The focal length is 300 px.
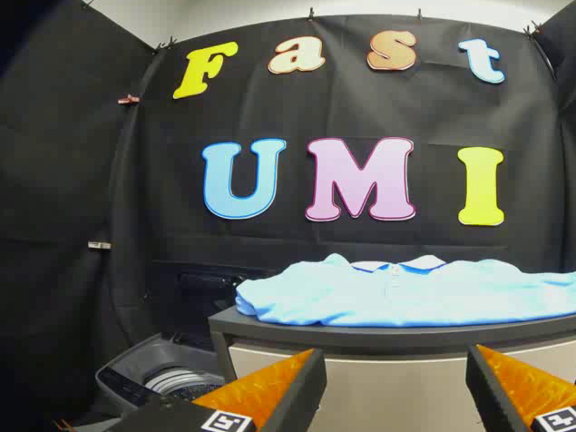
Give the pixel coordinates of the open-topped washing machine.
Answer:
[161,384]

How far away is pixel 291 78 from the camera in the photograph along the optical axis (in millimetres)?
782

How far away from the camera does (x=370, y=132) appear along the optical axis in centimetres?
67.9

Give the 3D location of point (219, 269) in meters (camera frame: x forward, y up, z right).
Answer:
(0.754, -0.150, -0.187)

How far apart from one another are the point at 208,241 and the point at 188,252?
7.7cm

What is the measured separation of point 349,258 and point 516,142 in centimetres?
53.4

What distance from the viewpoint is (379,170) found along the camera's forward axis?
0.659m

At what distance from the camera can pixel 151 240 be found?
846 mm

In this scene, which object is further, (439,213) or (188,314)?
(188,314)

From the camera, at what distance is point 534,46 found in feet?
1.817

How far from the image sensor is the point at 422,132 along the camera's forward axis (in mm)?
636

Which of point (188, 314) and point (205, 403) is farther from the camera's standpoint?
point (188, 314)

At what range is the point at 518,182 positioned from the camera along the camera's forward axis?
54.1 cm

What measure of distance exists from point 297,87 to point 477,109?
0.490 m

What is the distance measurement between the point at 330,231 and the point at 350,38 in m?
0.659

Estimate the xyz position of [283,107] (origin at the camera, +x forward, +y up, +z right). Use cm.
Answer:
(77.2, 33.4, -3.3)

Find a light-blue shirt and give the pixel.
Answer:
(419, 295)

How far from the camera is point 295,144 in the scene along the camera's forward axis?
74.0cm

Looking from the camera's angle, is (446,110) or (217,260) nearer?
(446,110)

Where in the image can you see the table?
(405,336)
